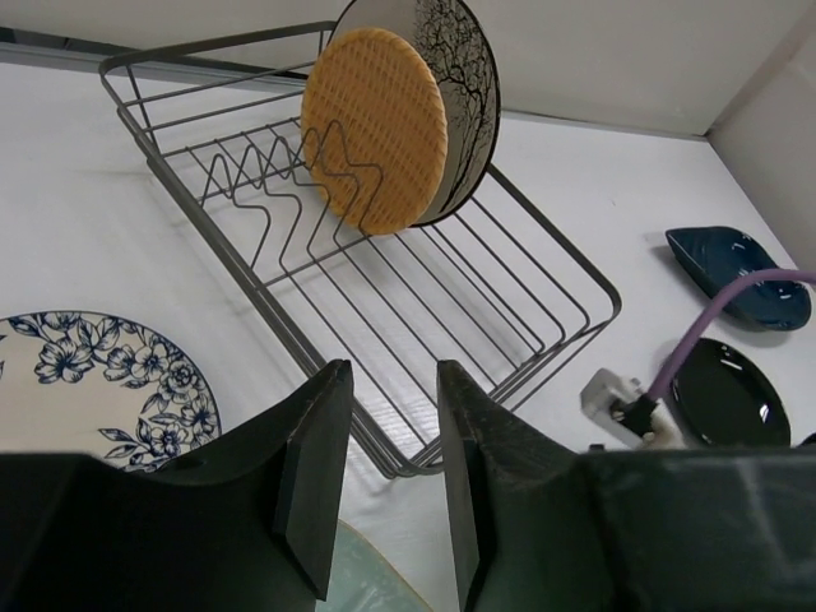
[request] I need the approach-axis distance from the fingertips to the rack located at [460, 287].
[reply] 10.3 inches.
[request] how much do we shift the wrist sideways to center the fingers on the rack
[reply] Right: 2.3 inches.
